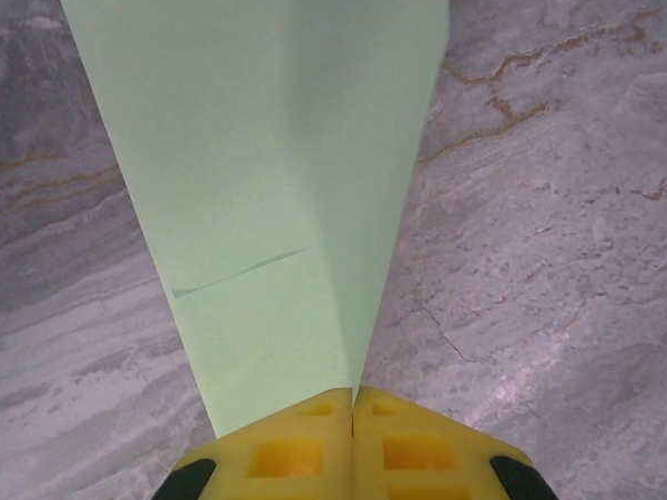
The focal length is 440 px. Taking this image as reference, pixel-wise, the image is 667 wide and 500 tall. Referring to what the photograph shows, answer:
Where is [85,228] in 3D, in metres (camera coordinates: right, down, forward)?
(-0.063, -0.006, 0.113)

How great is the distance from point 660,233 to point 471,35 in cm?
8.1

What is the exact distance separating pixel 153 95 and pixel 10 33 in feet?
0.14

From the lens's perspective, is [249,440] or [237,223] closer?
[249,440]

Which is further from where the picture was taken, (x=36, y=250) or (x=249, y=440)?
(x=36, y=250)

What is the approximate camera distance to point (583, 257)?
0.12 meters

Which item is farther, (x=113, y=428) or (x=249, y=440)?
(x=113, y=428)

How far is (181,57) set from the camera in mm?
117

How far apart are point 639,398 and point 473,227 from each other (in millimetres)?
67

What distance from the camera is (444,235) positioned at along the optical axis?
12.0 centimetres

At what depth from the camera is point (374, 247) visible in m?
0.12

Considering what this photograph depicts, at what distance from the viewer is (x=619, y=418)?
119 mm

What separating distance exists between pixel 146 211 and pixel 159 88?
0.03 m

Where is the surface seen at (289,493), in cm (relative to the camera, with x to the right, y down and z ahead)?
(-0.6, 3.3, 5.9)

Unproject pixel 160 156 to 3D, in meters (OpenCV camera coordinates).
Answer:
(-0.045, -0.024, 0.115)

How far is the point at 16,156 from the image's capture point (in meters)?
0.11

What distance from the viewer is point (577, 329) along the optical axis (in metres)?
0.12

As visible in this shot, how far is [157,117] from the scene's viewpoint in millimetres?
116

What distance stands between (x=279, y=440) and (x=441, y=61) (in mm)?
109

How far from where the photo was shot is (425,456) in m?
0.07

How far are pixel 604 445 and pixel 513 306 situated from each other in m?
0.04
